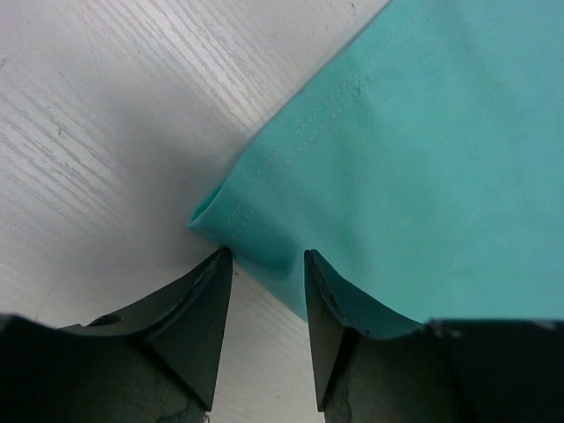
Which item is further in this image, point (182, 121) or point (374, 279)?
point (374, 279)

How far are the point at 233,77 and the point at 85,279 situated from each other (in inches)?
3.84

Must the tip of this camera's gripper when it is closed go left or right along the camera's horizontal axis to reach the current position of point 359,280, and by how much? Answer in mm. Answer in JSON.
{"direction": "right", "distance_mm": 46}

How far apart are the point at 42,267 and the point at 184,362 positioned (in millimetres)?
87

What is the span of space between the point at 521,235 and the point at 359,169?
12.5cm

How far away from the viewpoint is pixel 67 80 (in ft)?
0.37

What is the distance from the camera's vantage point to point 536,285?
0.23 metres

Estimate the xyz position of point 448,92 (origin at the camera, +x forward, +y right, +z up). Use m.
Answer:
(0.161, 0.079, 0.057)

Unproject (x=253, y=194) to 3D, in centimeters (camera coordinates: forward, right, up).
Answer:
(14.6, -1.1, 0.9)

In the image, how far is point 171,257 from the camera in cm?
14.4

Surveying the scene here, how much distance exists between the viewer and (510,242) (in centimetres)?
20.8

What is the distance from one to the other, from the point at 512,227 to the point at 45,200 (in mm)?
237

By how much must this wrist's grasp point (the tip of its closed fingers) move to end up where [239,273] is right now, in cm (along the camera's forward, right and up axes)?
(0.7, -1.3, -0.9)

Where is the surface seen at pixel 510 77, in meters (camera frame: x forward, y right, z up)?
(0.169, 0.114, 0.068)

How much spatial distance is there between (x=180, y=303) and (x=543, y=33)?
20.6 centimetres

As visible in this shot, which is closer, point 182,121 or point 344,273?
point 182,121

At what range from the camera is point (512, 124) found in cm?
17.9

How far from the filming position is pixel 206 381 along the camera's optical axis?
100 millimetres

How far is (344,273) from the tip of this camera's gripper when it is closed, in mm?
47

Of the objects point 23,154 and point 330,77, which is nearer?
point 23,154

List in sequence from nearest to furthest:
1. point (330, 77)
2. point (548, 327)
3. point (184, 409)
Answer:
point (548, 327), point (184, 409), point (330, 77)

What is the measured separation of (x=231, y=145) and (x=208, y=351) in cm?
7.6

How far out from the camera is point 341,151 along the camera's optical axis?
15.3 centimetres

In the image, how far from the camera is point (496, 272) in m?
0.21

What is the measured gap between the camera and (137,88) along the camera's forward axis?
0.397 ft

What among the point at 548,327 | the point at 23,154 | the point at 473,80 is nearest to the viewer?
the point at 548,327

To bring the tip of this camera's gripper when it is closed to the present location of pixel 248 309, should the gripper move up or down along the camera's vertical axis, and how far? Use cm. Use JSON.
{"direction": "down", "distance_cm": 2.7}
